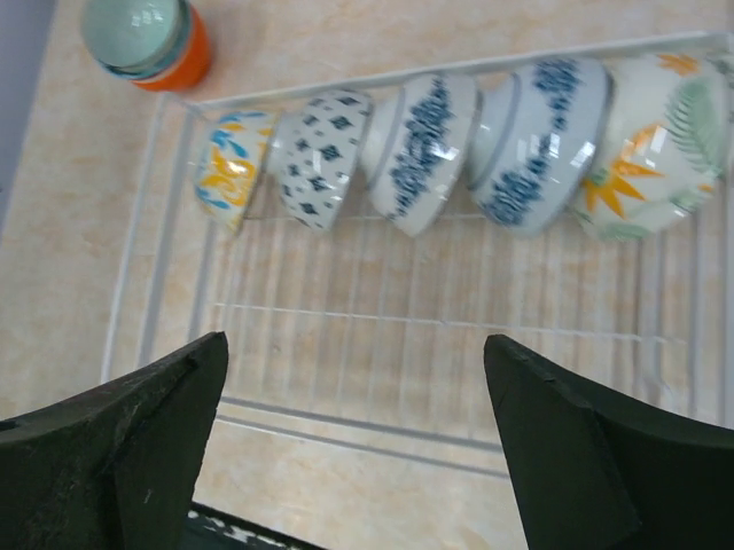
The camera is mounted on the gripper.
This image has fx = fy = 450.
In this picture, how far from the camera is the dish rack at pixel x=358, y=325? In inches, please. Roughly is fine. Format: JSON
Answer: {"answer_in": 17}
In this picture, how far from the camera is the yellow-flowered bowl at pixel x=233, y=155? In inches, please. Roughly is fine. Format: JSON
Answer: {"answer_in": 13}
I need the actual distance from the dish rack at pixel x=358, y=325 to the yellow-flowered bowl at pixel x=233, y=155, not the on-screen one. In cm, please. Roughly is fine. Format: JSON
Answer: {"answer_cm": 18}
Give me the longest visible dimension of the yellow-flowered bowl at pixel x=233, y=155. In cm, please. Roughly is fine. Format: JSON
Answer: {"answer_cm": 9}
